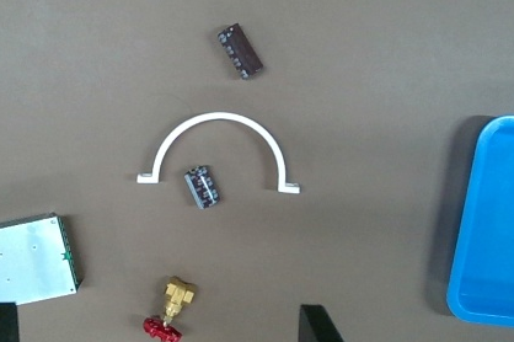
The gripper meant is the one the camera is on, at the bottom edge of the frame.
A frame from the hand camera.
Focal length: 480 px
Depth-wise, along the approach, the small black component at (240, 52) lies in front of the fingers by 41.0 cm.
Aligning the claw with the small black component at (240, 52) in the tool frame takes 7.1 cm to the right and 14.2 cm up.
